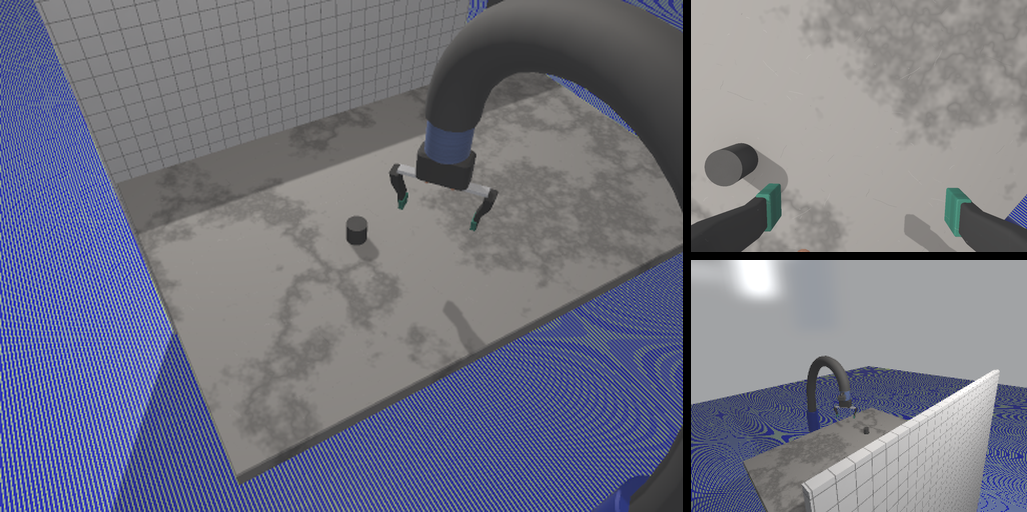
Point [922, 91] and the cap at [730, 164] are nineteen centimetres apart.
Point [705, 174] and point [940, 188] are twenty-four centimetres apart.
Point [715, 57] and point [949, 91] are twenty-three centimetres apart.
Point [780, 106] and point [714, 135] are seven centimetres apart.
